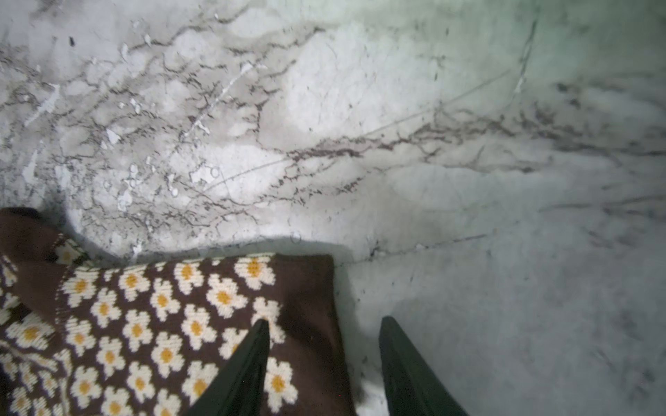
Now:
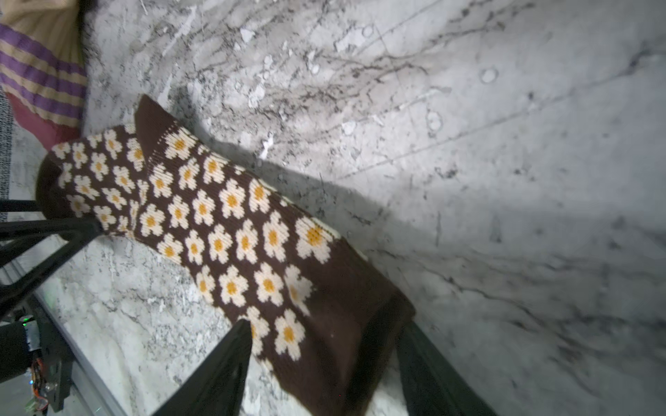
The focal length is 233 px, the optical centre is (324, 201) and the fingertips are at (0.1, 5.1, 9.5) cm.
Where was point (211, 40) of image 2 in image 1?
[77, 129]
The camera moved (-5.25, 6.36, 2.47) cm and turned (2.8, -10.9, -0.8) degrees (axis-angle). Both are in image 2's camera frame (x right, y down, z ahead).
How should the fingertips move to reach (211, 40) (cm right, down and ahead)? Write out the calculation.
Same point in image 1: (77, 129)
Lens distortion: small
With the camera's turn undone = (77, 129) rotated by (-2.8, 10.9, 0.8) degrees = (159, 149)
Shift in y = 149 − 40 = 109 px
Pixels from centre = 149 − 201 = -52 px
Depth = (focal length × move down − pixels from centre × move ahead) / shift = (233 × 6.36 − (-52) × 2.47) / 109 = (1481.88 − (-128.44)) / 109 = 1610.32 / 109 = 14.8 cm
Right of the camera ≈ -7.2 cm
Down from the camera ≈ -9.5 cm
Offset = (right, down, depth) − fingertips = (-7.2, -9.5, 14.8) − (0.1, 5.1, 9.5) = (-7.3, -14.6, 5.3) cm
Between the fingers? no
